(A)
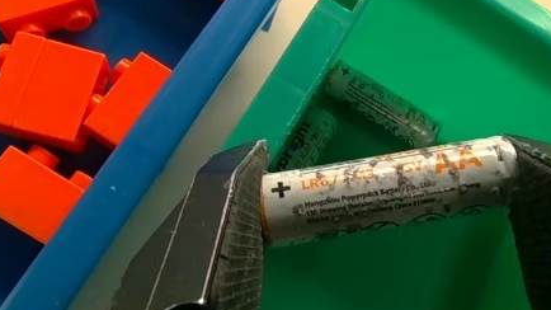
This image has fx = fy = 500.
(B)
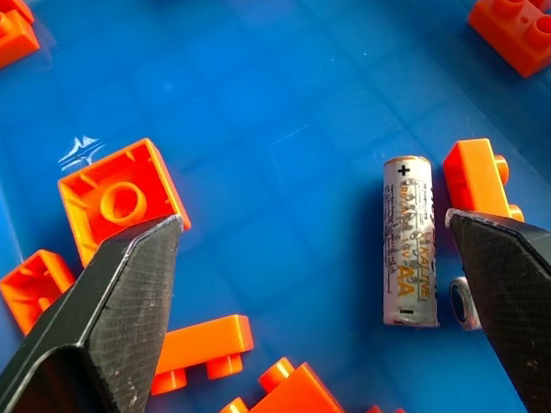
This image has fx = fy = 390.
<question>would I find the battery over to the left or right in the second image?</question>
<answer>right</answer>
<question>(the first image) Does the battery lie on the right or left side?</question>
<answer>right</answer>
